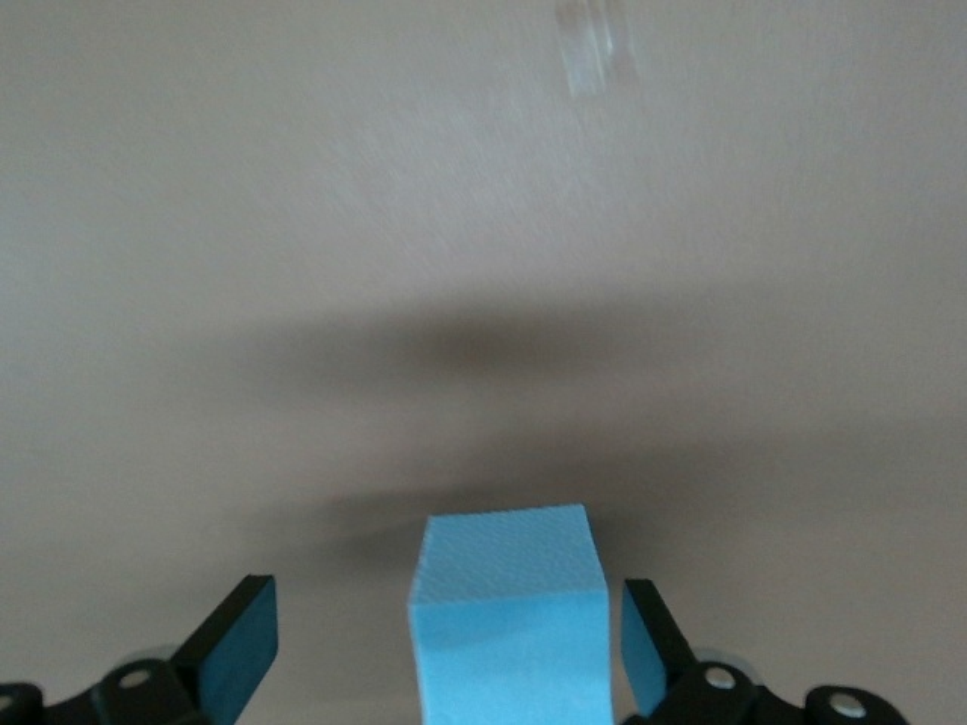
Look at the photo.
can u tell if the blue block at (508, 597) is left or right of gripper Right.
